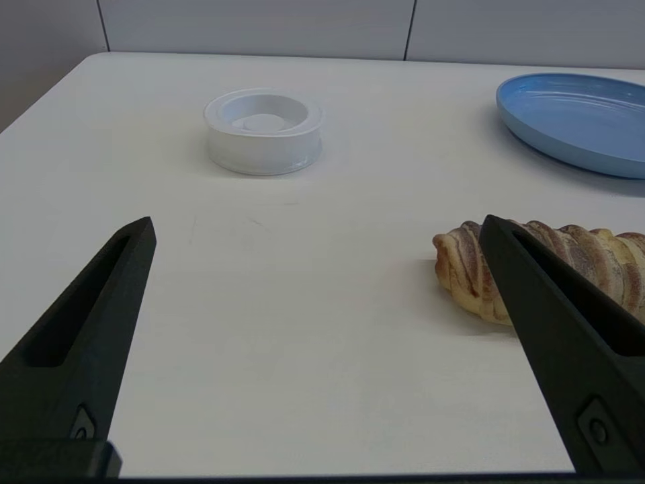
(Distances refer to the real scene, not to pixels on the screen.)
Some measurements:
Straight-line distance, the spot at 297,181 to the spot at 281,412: one hundred ninety-nine millimetres.
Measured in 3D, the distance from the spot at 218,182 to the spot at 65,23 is three hundred ninety-three millimetres.
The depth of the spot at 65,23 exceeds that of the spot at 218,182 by one hundred ninety-three millimetres.
